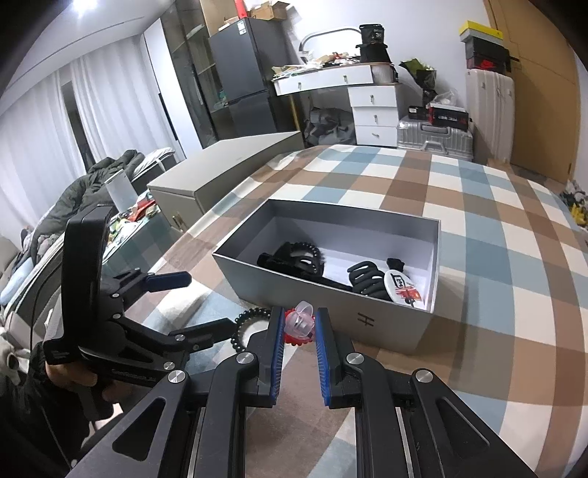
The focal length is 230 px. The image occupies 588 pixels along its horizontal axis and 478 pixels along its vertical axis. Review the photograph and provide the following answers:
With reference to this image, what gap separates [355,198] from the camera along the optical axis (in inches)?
13.36

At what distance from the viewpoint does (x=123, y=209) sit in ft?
3.013

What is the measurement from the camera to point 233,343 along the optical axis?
0.190m

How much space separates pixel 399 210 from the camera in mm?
295

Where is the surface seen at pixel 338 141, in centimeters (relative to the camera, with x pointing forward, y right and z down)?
(170.4, 31.3, -95.1)

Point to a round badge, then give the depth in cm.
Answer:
[402, 288], 15.4 cm

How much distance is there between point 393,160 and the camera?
1.398ft

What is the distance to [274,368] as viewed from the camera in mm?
75

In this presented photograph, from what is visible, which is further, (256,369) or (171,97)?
(171,97)

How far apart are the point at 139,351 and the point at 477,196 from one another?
1.530 ft

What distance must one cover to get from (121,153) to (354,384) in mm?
3428

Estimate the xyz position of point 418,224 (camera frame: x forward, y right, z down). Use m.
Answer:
(0.179, 0.104, -0.027)

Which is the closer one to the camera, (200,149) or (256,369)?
(256,369)

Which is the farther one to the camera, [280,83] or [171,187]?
[280,83]

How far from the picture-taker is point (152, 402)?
1.89 inches

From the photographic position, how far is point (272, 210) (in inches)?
10.13

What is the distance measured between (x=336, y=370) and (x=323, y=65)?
186.4 cm

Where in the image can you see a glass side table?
(125, 235)

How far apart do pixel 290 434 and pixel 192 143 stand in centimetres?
321.1
